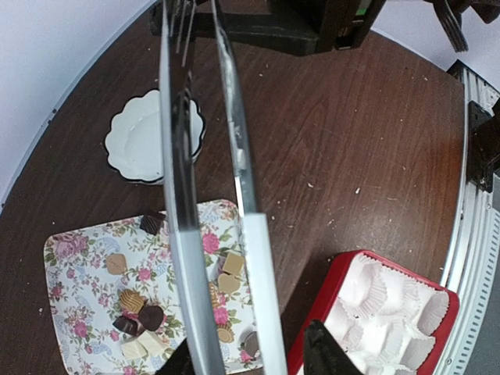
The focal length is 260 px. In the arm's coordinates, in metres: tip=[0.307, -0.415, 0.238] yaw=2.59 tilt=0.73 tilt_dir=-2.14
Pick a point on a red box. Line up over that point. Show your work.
Red box: at (326, 296)
Spot straight below the gripper: (259, 331)
Error right in the picture ≈ 0.081 m
Error up in the picture ≈ -0.002 m
Picture right, in the arm's axes = (cos(yaw), sin(yaw)) = (cos(2.59), sin(2.59)) = (-0.852, 0.524)
Picture up, in the arm's axes = (-sin(yaw), cos(yaw)) = (-0.524, -0.852)
Move = error right · picture right + error up · picture up = 0.081 · (-0.852, 0.524) + (-0.002) · (-0.524, -0.852) = (-0.068, 0.044) m
Target = tip + move = (0.307, -0.415) + (-0.068, 0.044) = (0.239, -0.371) m
Distance to move = √((-0.068)² + 0.044²) = 0.081 m
Lined up to begin with (within 0.02 m)? 0.081 ≥ 0.02, so no
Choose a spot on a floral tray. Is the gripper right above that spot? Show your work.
Floral tray: at (82, 288)
Spot straight below the gripper: (259, 331)
Error right in the picture ≈ -0.238 m
Error up in the picture ≈ -0.014 m, after correcting for the viewing angle (in raw pixels, the point is above the landing spot)
Picture right, in the arm's axes = (cos(yaw), sin(yaw)) = (cos(2.59), sin(2.59)) = (-0.852, 0.524)
Picture up, in the arm's axes = (-sin(yaw), cos(yaw)) = (-0.524, -0.852)
Move = error right · picture right + error up · picture up = -0.238 · (-0.852, 0.524) + (-0.014) · (-0.524, -0.852) = (0.210, -0.113) m
Target = tip + move = (0.307, -0.415) + (0.210, -0.113) = (0.517, -0.528) m
Distance to move = √(0.210² + (-0.113)²) = 0.238 m
Lined up (within 0.02 m)? 0.238 ≥ 0.02, so no
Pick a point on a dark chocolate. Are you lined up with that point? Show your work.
Dark chocolate: at (150, 318)
Spot straight below the gripper: (259, 331)
Error right in the picture ≈ -0.125 m
Error up in the picture ≈ -0.036 m, after correcting for the viewing angle (in raw pixels, the point is above the landing spot)
Picture right, in the arm's axes = (cos(yaw), sin(yaw)) = (cos(2.59), sin(2.59)) = (-0.852, 0.524)
Picture up, in the arm's axes = (-sin(yaw), cos(yaw)) = (-0.524, -0.852)
Move = error right · picture right + error up · picture up = -0.125 · (-0.852, 0.524) + (-0.036) · (-0.524, -0.852) = (0.125, -0.035) m
Target = tip + move = (0.307, -0.415) + (0.125, -0.035) = (0.432, -0.450) m
Distance to move = √(0.125² + (-0.035)²) = 0.130 m
Lined up (within 0.02 m)? 0.130 ≥ 0.02, so no
